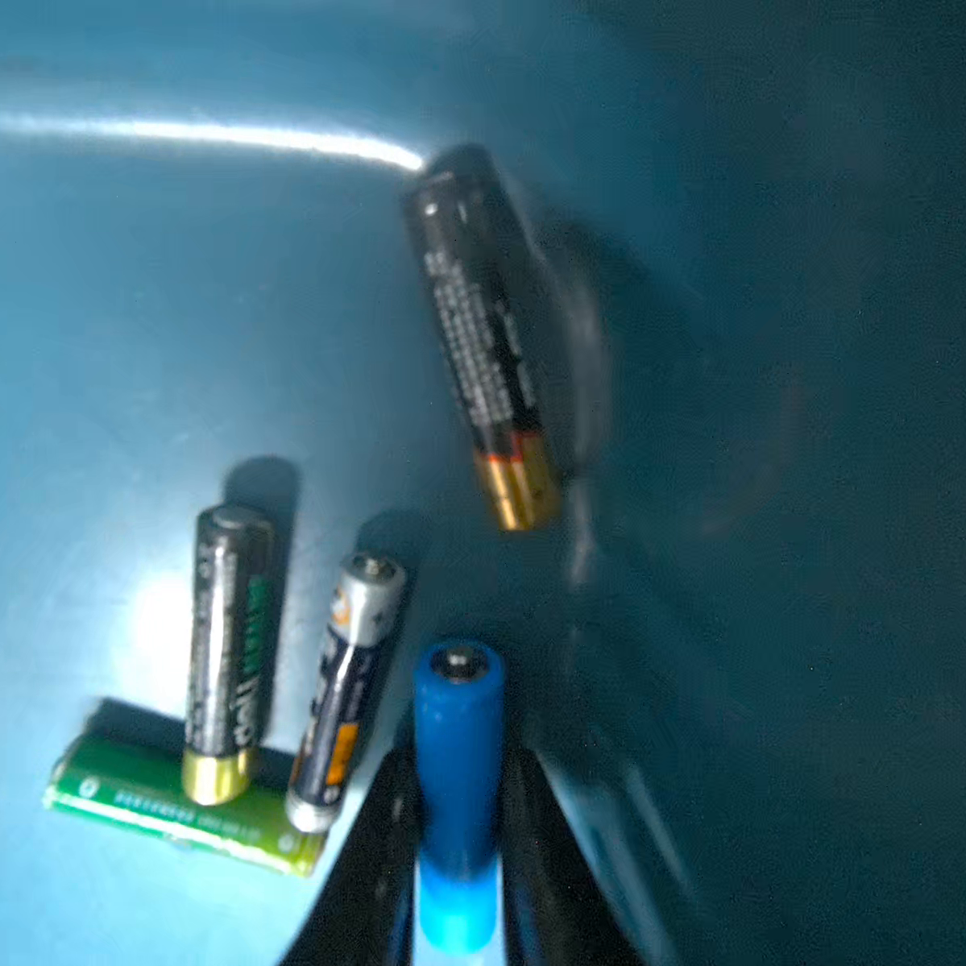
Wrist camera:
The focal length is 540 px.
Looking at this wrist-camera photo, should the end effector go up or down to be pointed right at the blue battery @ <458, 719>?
Up.
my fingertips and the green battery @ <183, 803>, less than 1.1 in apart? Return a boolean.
False
